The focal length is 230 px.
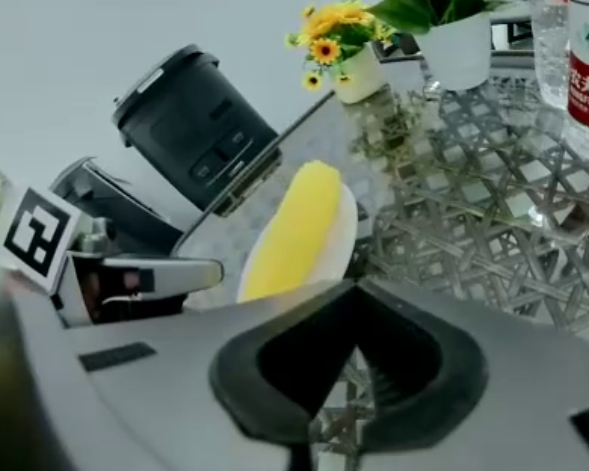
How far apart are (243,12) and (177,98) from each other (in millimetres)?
1183

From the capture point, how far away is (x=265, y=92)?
168.7 centimetres

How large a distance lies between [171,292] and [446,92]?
39.6cm

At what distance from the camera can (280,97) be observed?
5.771 ft

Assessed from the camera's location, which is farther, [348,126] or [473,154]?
[348,126]

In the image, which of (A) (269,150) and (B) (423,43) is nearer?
(B) (423,43)

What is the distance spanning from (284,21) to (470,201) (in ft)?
7.215

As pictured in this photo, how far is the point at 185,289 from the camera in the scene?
0.655ft

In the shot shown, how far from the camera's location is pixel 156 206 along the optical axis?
1.542 m

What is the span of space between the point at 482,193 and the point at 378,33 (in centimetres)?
30.4

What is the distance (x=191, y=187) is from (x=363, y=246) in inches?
44.06

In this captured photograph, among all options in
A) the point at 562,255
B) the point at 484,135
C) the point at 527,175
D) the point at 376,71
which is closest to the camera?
the point at 562,255

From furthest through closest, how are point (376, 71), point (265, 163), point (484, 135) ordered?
point (265, 163) > point (376, 71) > point (484, 135)

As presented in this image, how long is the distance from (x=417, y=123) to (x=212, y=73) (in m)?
1.078

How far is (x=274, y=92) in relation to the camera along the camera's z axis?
1.718 meters

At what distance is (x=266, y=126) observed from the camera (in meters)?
1.146

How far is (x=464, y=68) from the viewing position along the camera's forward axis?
0.174 m

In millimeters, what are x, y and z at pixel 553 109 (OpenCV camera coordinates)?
(264, -117, 111)

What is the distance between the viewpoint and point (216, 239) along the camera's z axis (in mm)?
401

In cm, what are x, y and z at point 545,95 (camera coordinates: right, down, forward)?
(25.2, -13.0, 10.9)

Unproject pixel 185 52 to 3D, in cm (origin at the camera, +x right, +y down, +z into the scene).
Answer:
(-53.9, -74.5, 79.6)

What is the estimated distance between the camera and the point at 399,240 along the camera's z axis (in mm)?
195
